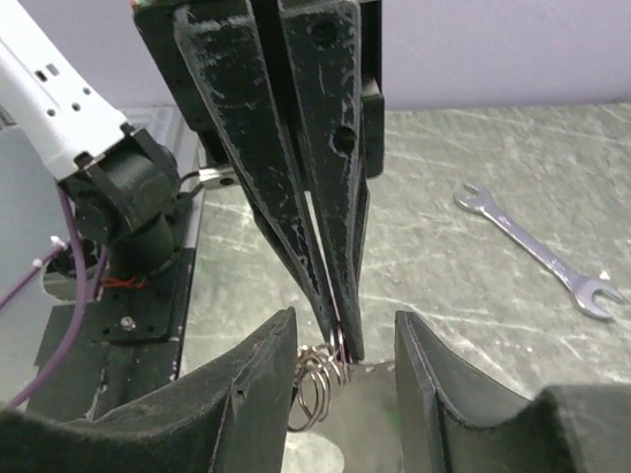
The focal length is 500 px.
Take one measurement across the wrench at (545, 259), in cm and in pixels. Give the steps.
True size ≈ 19.7 cm
Opposite edges: (456, 192), (594, 296)
Size in pixels = √((594 − 456)² + (296 − 192)²) = 173 px
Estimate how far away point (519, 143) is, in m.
0.684
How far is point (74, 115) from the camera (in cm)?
38.1
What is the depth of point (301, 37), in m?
0.136
